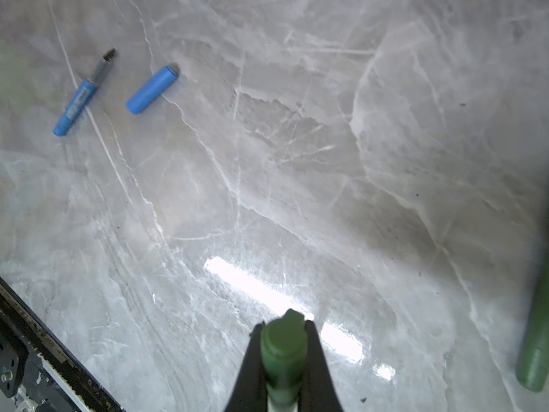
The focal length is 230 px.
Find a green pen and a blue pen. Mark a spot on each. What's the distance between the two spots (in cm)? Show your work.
Green pen: pixel (540, 335), depth ≈ 12.3 cm
Blue pen: pixel (88, 89), depth ≈ 24.7 cm
Gap in the image plane ≈ 38.7 cm
Depth gap = 24.7 - 12.3 = 12.4 cm
Distance = √(gap in the image plane² + depth gap²) = √(38.7² + 12.4²) = 40.6 cm
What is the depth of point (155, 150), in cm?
22.4
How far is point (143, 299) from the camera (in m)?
0.234
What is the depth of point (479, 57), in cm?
13.4
